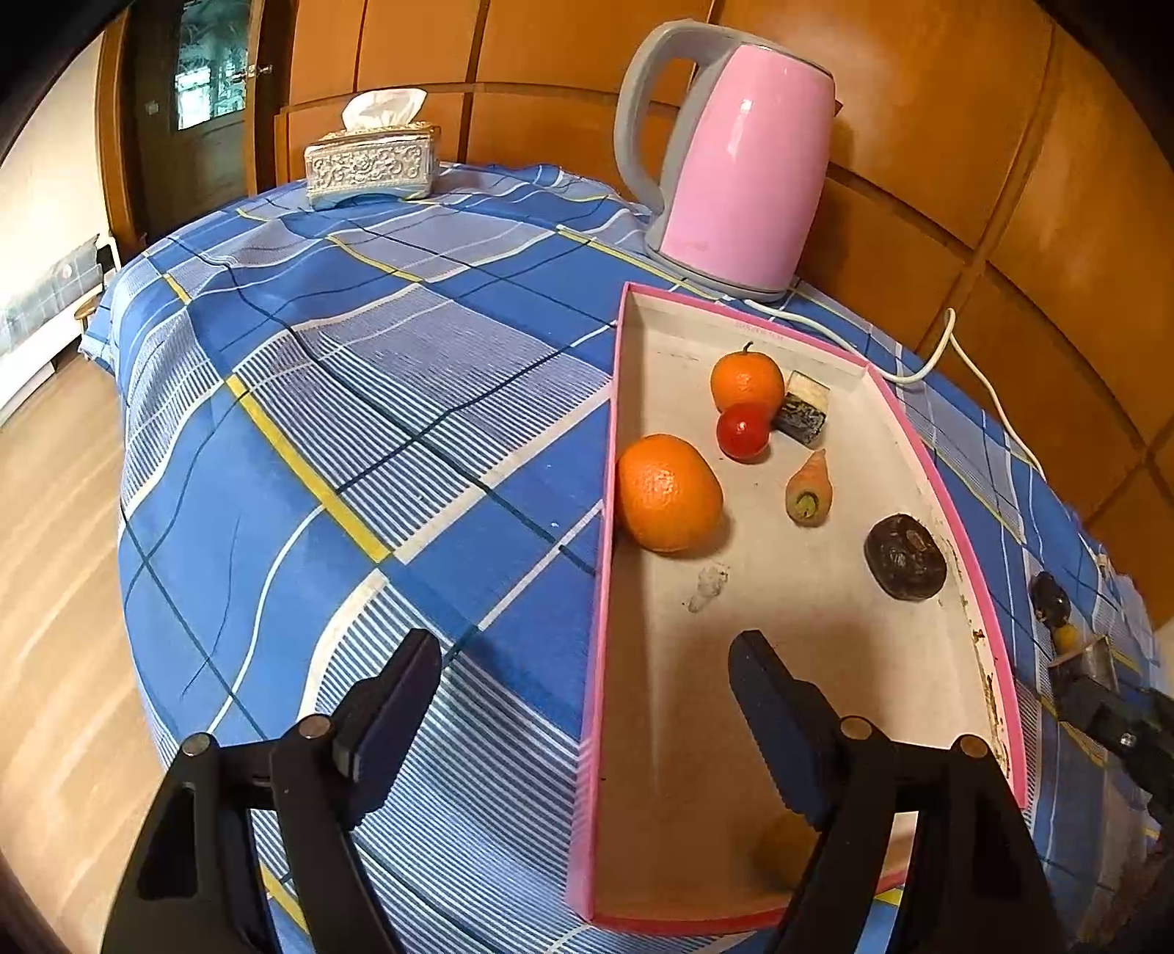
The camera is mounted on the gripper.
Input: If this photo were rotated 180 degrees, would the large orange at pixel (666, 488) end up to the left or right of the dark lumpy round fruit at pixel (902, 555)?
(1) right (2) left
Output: 1
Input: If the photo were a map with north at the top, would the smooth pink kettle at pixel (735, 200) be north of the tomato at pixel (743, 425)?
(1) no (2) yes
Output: 2
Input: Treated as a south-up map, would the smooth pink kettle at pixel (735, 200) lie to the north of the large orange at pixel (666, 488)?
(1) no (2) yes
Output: 1
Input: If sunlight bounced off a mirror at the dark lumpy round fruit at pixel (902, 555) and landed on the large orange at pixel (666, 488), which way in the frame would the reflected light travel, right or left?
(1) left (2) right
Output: 1
